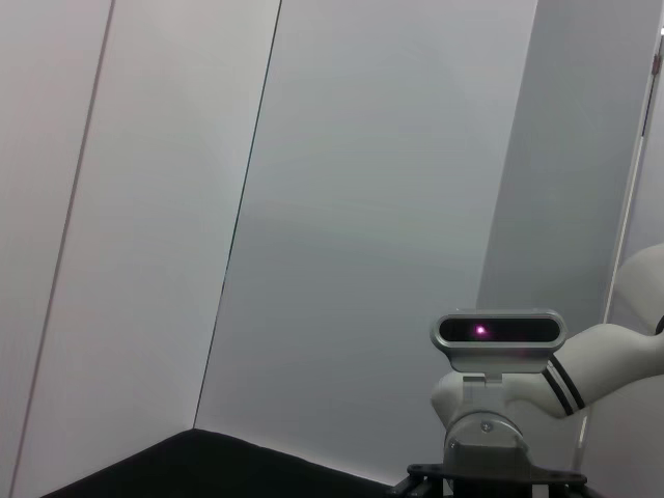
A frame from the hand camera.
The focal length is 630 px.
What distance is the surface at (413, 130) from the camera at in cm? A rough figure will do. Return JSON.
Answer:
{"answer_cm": 91}
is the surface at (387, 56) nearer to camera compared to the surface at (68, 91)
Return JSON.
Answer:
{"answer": false}
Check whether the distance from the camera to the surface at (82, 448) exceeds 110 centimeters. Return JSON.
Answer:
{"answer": false}
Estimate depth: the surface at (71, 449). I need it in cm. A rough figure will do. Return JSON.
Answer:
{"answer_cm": 69}
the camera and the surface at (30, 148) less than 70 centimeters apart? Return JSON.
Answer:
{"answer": true}
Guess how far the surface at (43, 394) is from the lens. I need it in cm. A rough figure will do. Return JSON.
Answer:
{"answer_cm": 63}
